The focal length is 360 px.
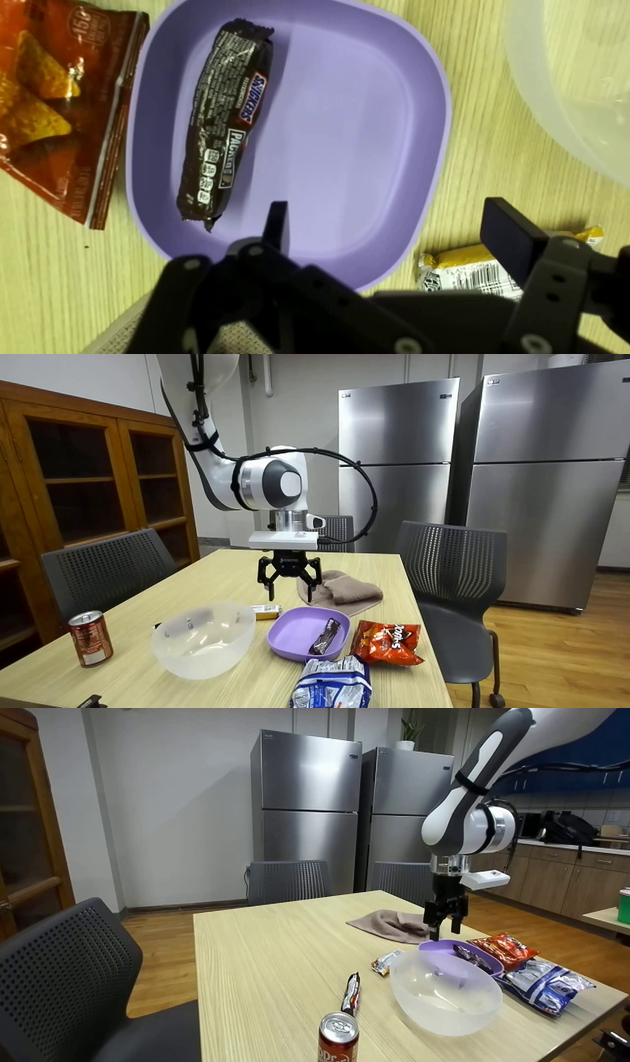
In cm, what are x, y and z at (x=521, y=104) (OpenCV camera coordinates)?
(13.6, -4.6, 24.1)

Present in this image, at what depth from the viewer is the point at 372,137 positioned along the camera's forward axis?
241mm

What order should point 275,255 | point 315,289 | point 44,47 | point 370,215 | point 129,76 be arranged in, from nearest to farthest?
1. point 315,289
2. point 275,255
3. point 44,47
4. point 129,76
5. point 370,215

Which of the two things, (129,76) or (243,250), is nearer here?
(243,250)

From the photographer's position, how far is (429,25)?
0.228 meters

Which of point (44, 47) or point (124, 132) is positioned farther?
point (124, 132)

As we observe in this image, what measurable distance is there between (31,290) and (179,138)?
0.163 metres

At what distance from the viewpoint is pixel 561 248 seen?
0.109 m

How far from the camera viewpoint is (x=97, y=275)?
26.2 cm

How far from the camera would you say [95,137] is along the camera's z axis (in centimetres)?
21.5

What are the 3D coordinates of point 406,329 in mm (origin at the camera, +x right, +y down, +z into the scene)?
(18, 32, 73)

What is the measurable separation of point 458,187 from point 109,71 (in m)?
0.237

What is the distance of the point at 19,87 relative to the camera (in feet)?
0.618

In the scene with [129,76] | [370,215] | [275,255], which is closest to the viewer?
[275,255]

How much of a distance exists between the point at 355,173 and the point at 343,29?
0.093 meters

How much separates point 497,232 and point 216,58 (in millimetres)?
167

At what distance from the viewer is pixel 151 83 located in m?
0.209

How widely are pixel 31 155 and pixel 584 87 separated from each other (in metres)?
0.340

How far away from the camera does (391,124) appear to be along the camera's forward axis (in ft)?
0.787

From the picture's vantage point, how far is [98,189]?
0.222m

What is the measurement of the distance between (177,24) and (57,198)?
12.3cm

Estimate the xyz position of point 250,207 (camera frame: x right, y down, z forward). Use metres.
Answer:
(-0.048, 0.024, 0.249)
